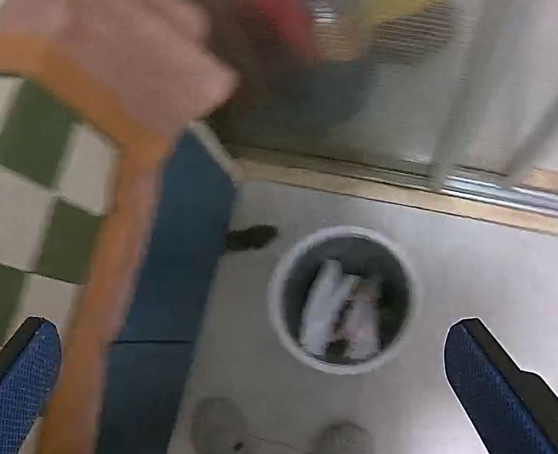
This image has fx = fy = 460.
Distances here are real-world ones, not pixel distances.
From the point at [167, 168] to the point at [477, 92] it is 45.7 cm.
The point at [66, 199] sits 39.9 cm from the camera.
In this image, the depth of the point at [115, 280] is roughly 48.8 cm.
